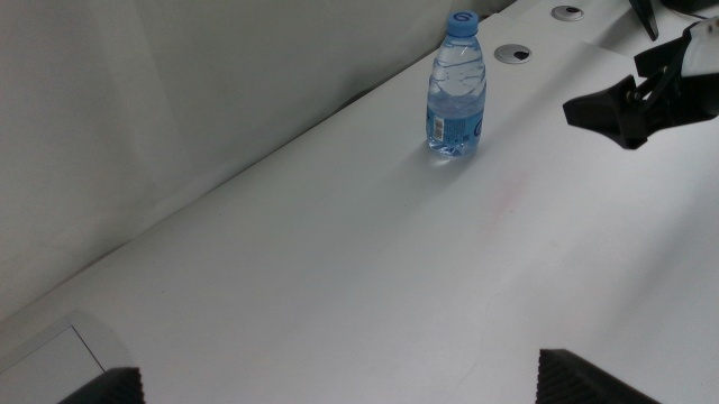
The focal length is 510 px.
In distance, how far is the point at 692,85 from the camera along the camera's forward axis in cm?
33.2

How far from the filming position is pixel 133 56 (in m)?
0.421

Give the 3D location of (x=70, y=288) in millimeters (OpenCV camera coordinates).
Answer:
(-288, 86, 509)

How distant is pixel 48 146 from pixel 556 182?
1.574 feet

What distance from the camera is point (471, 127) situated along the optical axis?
0.565m

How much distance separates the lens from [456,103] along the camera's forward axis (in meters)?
0.541

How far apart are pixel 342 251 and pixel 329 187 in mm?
92

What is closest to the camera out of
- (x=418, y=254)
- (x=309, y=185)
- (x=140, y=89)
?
(x=140, y=89)

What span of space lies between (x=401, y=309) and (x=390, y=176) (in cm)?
17.0

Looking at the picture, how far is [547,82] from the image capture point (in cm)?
65.8

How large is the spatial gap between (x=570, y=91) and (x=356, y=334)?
1.361ft

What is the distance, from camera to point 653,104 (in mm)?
345

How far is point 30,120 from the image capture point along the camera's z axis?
388 millimetres

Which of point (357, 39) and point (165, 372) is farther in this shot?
point (357, 39)

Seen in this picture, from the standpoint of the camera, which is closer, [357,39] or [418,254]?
[418,254]

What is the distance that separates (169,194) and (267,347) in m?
0.200

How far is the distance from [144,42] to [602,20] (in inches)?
25.48

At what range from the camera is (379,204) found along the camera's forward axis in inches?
21.86

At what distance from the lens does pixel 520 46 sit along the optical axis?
2.356 feet

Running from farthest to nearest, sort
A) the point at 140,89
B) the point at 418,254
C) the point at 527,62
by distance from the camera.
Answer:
the point at 527,62, the point at 418,254, the point at 140,89

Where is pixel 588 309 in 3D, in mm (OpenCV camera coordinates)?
(201, 94, 450)

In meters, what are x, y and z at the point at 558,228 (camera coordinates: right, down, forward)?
(0.198, 0.026, 0.508)
